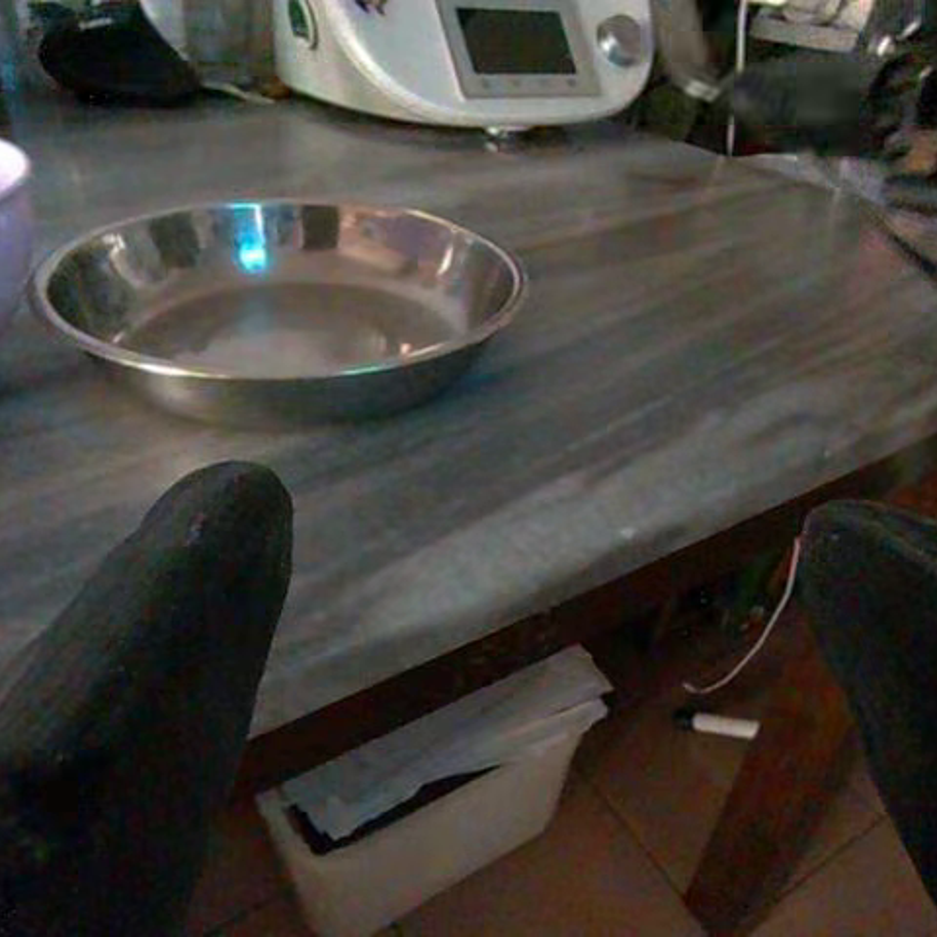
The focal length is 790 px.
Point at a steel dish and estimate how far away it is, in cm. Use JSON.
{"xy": [280, 303], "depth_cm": 27.8}
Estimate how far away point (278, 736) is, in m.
0.158
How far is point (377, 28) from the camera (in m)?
0.513
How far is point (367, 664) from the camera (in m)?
0.164
